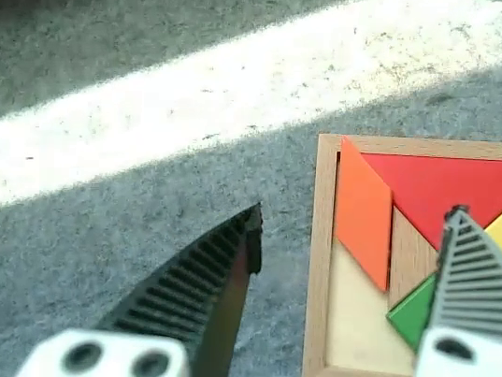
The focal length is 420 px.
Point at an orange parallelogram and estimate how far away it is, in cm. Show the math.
Pixel: (363, 213)
Opposite edges: (335, 214), (390, 216)
Span in the image = sqrt((390 - 335)**2 + (216 - 214)**2) = 55 px
Real span ~ 2.6 cm
Distance = focal length * real span / span in the image = 420 * 2.6 / 55 = 19.9 cm
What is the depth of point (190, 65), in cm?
24.9
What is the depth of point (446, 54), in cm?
22.9
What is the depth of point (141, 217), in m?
0.229
